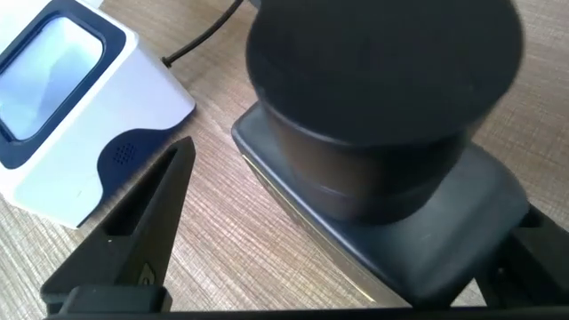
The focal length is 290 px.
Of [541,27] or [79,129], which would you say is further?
[541,27]

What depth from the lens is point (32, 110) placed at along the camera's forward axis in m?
0.147

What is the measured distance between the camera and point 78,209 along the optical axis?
166 millimetres

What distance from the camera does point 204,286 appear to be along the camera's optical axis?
15.1cm

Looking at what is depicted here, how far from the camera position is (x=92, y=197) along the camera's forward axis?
169 millimetres

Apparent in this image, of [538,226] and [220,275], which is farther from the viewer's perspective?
[220,275]

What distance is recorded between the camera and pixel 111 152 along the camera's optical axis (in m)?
0.164

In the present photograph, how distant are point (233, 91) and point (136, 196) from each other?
134mm

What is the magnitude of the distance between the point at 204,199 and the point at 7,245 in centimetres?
13.7

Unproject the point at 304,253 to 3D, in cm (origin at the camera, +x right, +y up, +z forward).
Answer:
(1.0, -4.9, 14.9)

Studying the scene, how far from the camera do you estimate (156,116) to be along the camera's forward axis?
0.175 m

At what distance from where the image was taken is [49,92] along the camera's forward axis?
0.150 m

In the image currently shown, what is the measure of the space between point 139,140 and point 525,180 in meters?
0.215

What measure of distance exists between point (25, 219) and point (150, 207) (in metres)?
0.178

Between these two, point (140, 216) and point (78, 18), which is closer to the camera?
point (140, 216)

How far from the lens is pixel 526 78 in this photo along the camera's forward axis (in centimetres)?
17.0

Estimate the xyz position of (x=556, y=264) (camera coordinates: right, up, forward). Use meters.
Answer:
(0.061, -0.024, 0.064)
